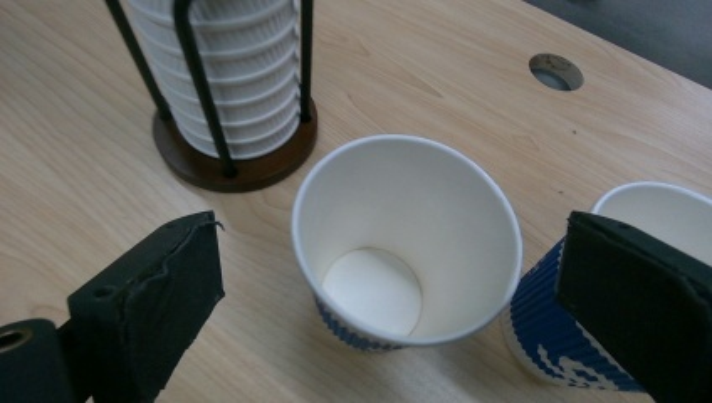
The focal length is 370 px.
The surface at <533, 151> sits 27.2 centimeters from the camera.
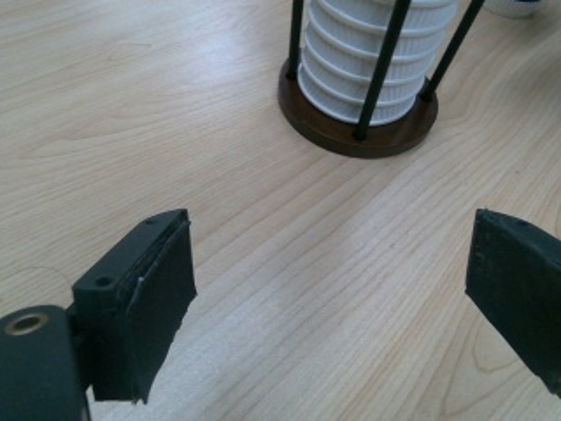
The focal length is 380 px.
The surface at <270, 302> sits 17.8 centimeters from the camera.
